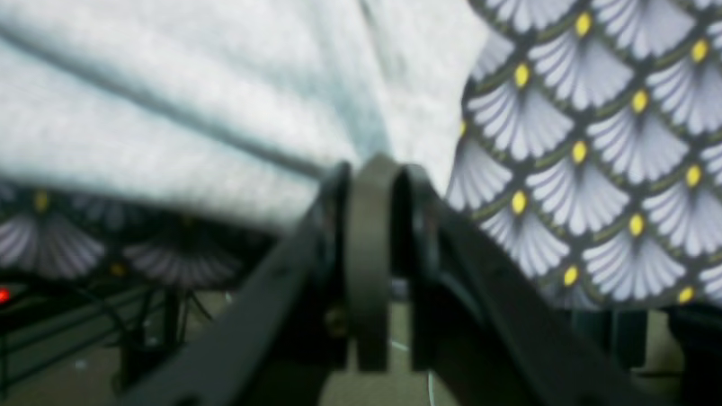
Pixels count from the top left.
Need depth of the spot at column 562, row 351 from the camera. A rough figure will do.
64 millimeters.

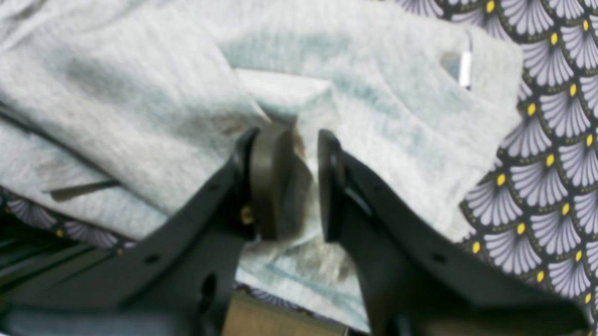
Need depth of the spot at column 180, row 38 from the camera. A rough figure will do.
117 millimeters.

